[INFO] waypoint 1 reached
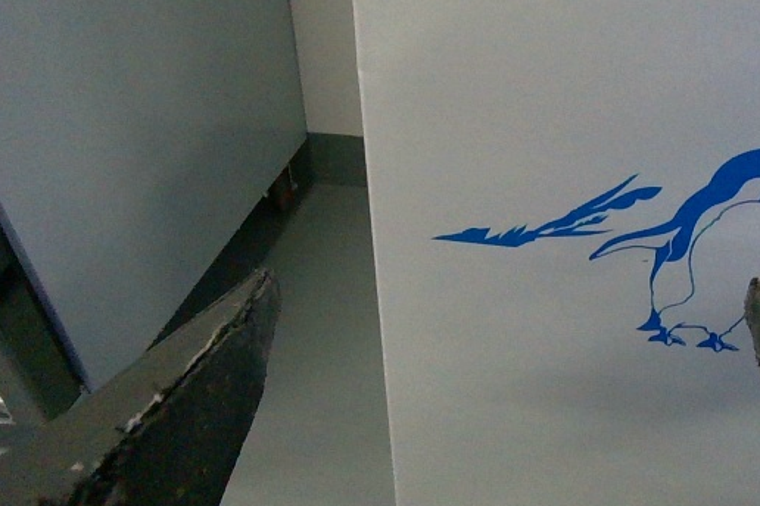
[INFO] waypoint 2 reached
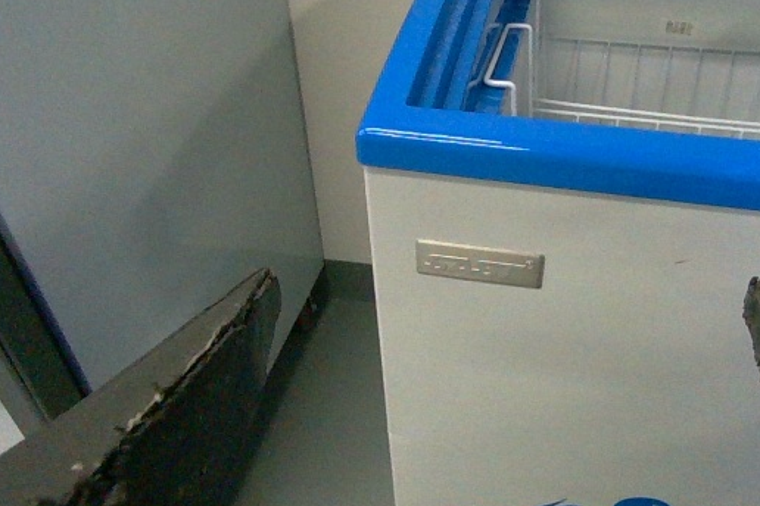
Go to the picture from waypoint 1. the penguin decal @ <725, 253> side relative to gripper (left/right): Right
